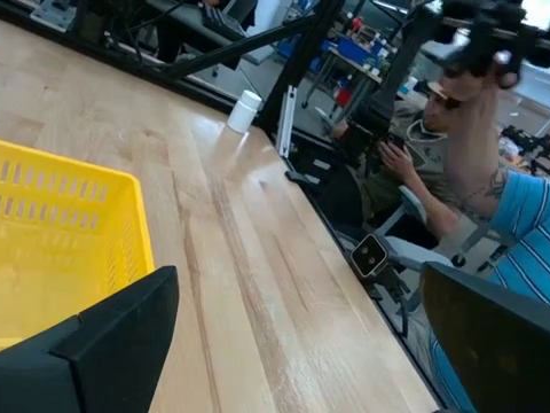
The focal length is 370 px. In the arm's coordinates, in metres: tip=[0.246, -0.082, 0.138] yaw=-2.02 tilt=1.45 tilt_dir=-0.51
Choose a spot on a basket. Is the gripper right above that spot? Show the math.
Basket: pixel (22, 242)
Where the gripper would land: below the image
Error right in the image: about -0.122 m
Error up in the image: about 0.127 m
Image right, in the arm's axes = (cos(yaw), sin(yaw)) = (cos(-2.02), sin(-2.02)) = (-0.434, -0.901)
Image up, in the arm's axes = (-sin(yaw), cos(yaw)) = (0.901, -0.434)
Move = error right * image right + error up * image up = -0.122 * (-0.434, -0.901) + 0.127 * (0.901, -0.434) = (0.167, 0.055) m
New position = tip + move = (0.246, -0.082) + (0.167, 0.055) = (0.413, -0.027) m
Distance to move = sqrt(0.167^2 + 0.055^2) = 0.176 m
Lined up (within 0.02 m)? 0.176 >= 0.02, so no
